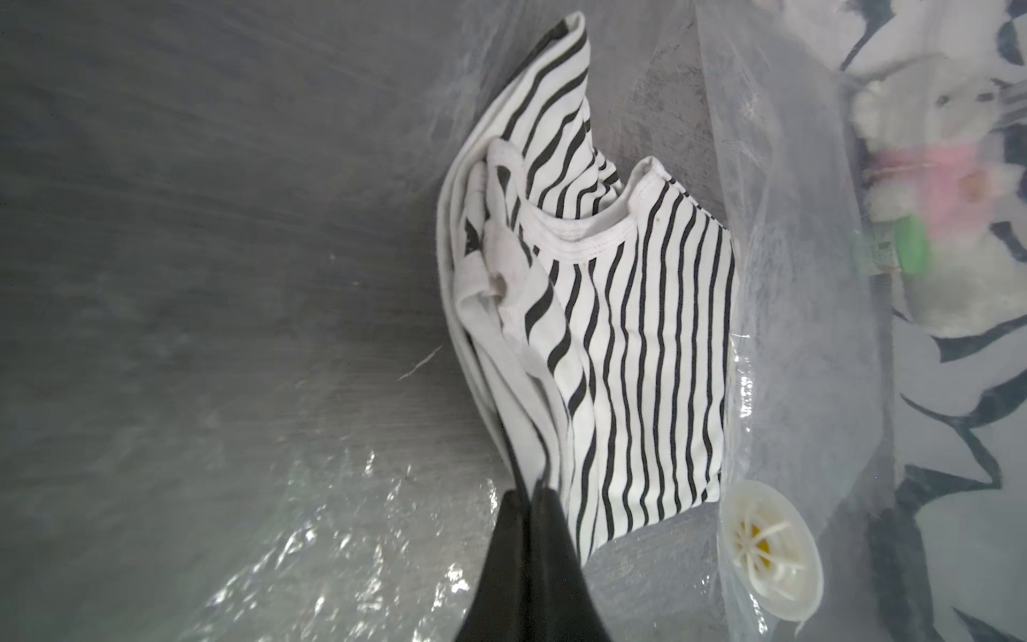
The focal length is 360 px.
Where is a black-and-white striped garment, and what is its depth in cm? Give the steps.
Pixel: (590, 286)
Edge pixels: (499, 98), (691, 505)
Size in the image = √((691 - 499)² + (505 - 98)²) = 450 px
True size ≈ 26.7 cm
Distance = focal length · true size / size in the image = 360 · 26.7 / 450 = 21.4 cm
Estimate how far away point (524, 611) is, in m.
0.06
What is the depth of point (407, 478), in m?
0.16
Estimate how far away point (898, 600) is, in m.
0.43
